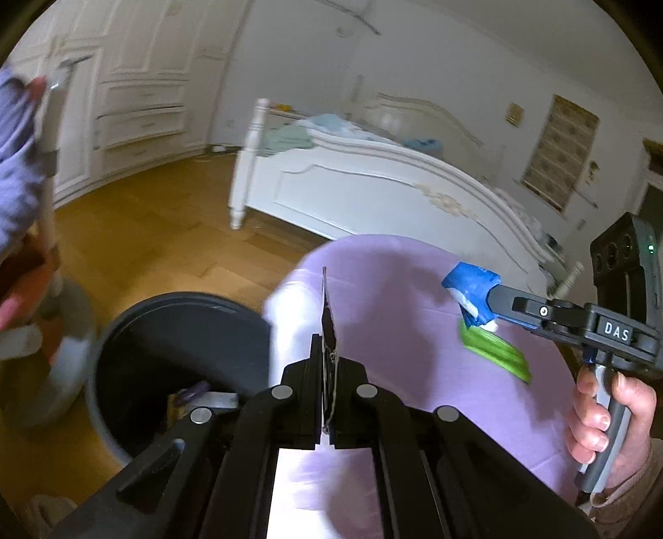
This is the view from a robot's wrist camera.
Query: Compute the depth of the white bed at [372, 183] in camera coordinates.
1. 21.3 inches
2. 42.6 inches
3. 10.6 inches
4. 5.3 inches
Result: 2
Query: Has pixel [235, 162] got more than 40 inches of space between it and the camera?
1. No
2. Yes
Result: 2
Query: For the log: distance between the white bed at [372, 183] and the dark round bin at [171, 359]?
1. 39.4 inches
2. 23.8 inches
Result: 1
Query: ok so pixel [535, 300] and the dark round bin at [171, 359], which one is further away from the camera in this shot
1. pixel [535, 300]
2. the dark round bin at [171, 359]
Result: 2
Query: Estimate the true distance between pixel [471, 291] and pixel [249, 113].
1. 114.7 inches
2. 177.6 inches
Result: 1
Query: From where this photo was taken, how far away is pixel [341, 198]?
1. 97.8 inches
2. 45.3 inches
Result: 2
